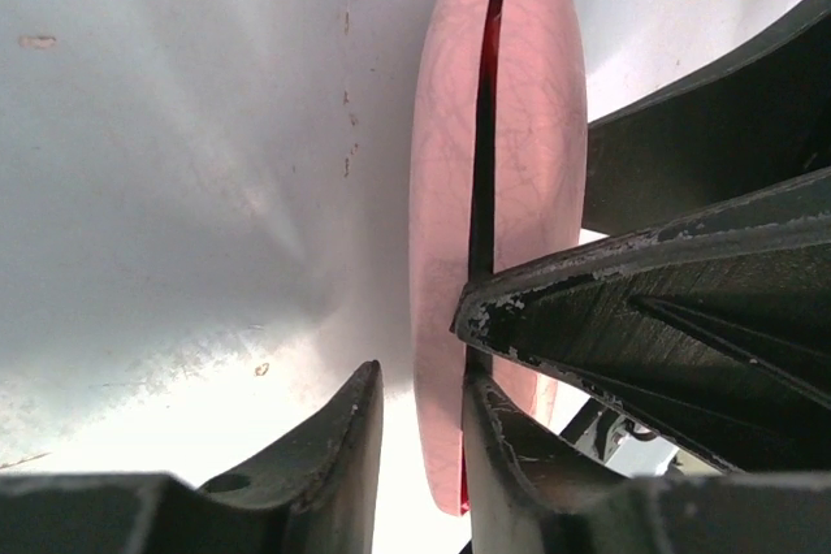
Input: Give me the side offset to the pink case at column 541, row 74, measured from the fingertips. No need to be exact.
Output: right by 2 cm
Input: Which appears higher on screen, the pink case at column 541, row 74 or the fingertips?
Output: the pink case at column 541, row 74
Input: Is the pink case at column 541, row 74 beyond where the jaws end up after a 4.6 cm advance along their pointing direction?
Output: no
